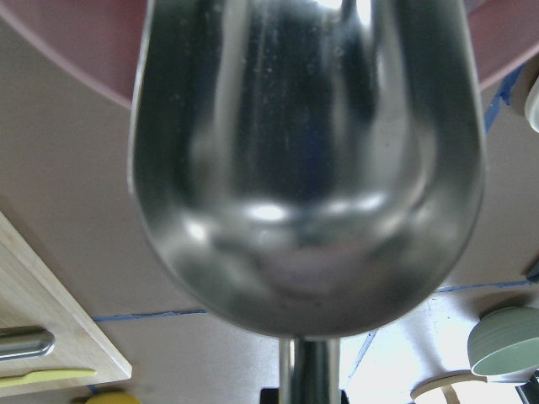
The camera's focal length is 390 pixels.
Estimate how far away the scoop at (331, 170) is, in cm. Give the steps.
Real size ~ 11.8 cm
Edge pixels: (129, 170), (483, 170)
Size in the image = 483 - 129 = 354 px
Distance from the camera = focal length * real size / size in the image = 390 * 11.8 / 354 = 13.0 cm
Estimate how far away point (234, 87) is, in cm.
12.0
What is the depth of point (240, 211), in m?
0.124
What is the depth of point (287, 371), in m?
0.111
